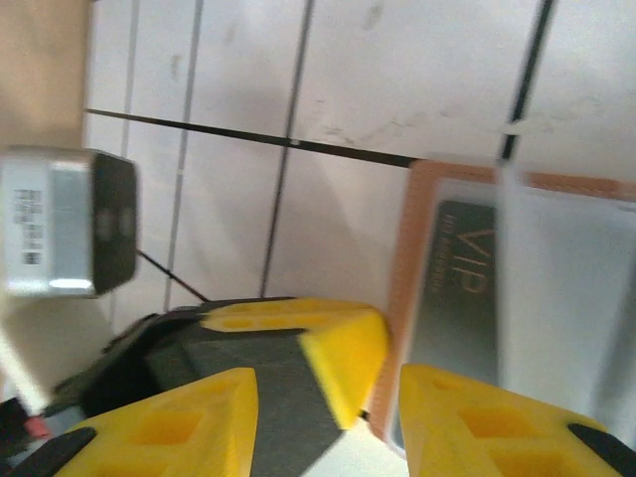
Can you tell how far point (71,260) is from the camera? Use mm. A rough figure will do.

about 109 millimeters

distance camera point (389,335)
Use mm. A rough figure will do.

about 144 millimeters

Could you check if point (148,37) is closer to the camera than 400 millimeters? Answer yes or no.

yes

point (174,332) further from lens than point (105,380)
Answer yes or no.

yes

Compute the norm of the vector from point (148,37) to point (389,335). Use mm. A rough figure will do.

about 275 millimeters

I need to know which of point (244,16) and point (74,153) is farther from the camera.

point (244,16)

